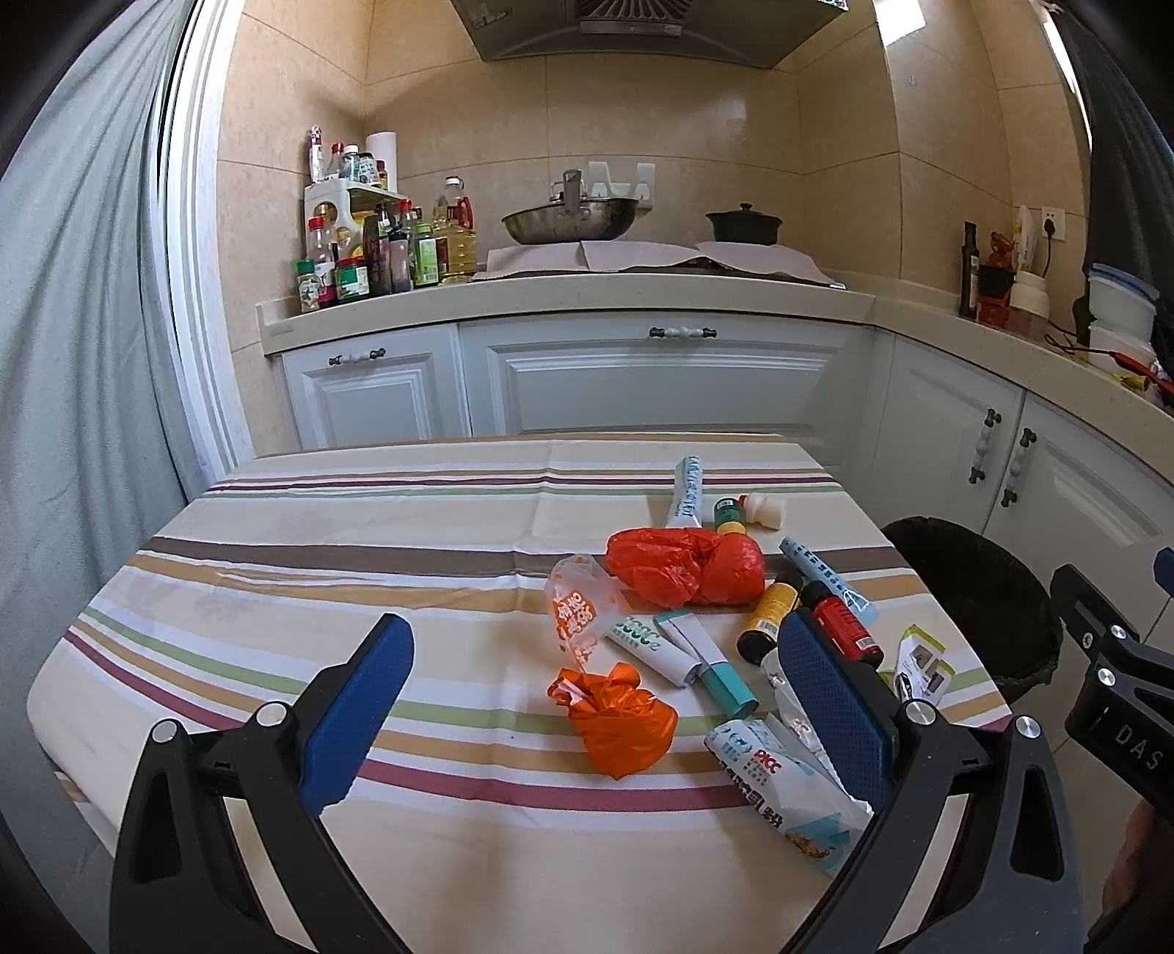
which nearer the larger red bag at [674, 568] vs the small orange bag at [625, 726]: The small orange bag
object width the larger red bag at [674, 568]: 46 millimeters
